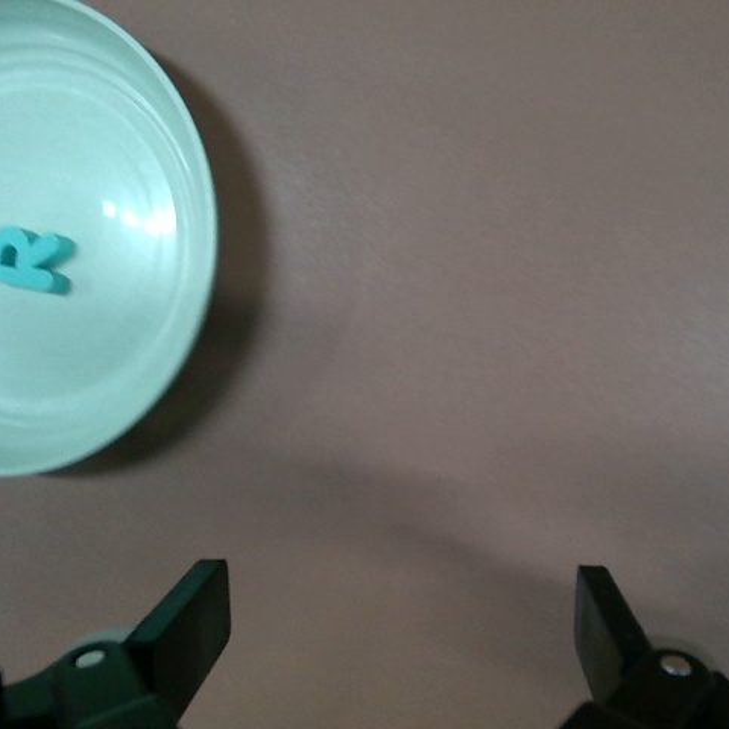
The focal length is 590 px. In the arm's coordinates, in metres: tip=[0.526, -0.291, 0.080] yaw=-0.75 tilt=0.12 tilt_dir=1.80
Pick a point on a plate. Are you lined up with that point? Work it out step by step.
Plate: pixel (82, 205)
Where the gripper would land: (437, 513)
Offset right in the image ≈ -0.152 m
Offset up in the image ≈ 0.136 m
Image right, in the arm's axes = (cos(yaw), sin(yaw)) = (cos(-0.75), sin(-0.75)) = (0.732, -0.682)
Image up, in the arm's axes = (-sin(yaw), cos(yaw)) = (0.682, 0.732)
Move = offset right · image right + offset up · image up = -0.152 · (0.732, -0.682) + 0.136 · (0.682, 0.732) = (-0.019, 0.203) m
New position = tip + move = (0.526, -0.291) + (-0.019, 0.203) = (0.507, -0.088) m
Distance to move = √((-0.019)² + 0.203²) = 0.204 m
Lined up (within 0.02 m)? 0.204 ≥ 0.02, so no
